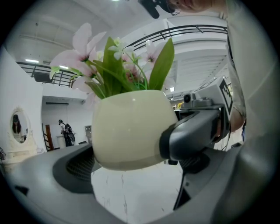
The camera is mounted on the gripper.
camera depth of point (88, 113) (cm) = 365.0
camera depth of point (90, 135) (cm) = 339.6
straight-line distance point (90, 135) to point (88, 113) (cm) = 140.3
